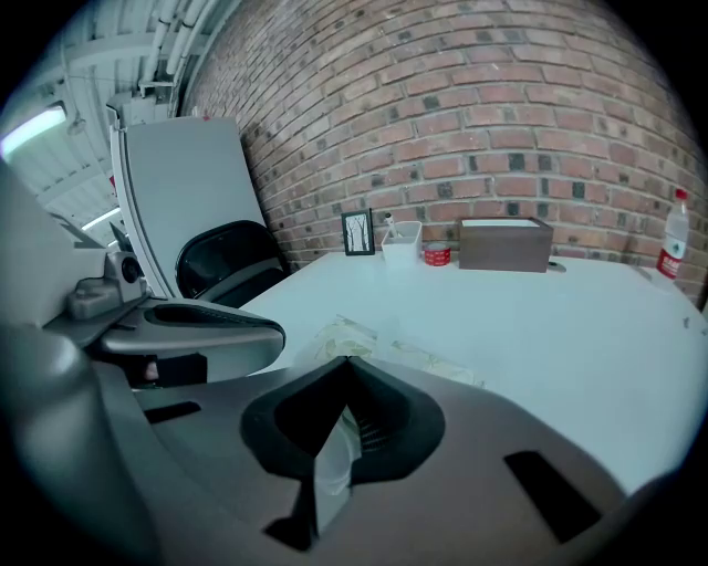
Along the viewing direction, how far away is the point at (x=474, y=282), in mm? Depth: 282 millimeters.
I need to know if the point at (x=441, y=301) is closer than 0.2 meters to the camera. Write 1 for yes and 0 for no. 0
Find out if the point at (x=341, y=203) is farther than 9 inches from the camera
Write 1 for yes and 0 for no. 1
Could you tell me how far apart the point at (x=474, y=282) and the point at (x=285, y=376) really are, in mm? I'd say 342 millimeters.
